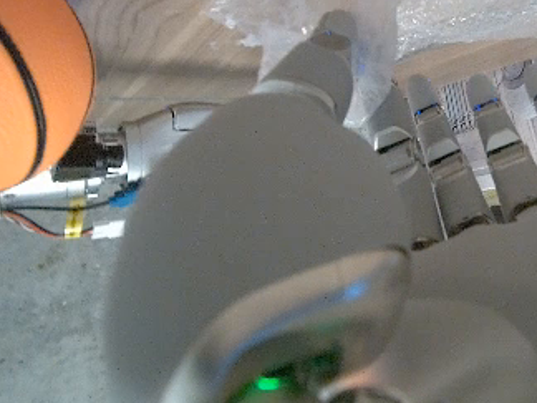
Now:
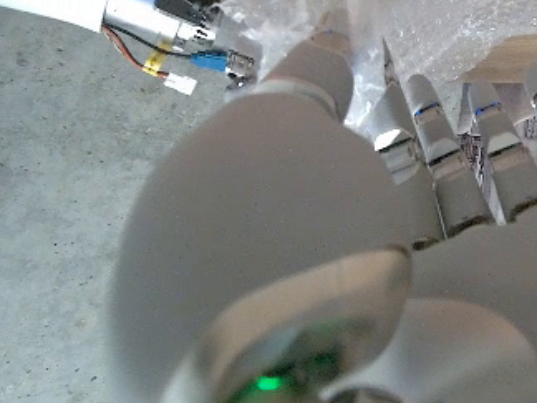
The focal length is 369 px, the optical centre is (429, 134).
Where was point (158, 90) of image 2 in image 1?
[59, 258]
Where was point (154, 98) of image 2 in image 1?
[59, 268]
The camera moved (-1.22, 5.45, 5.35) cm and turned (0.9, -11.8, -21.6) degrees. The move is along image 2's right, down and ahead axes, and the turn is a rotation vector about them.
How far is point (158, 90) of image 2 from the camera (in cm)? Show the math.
Match in image 1: (59, 258)
Lens distortion: small, but non-square pixels can throw off triangulation
Estimated depth: about 61.2 cm
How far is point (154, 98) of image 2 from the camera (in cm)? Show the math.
Match in image 1: (59, 268)
Lens distortion: small, but non-square pixels can throw off triangulation
Estimated depth: about 61.1 cm
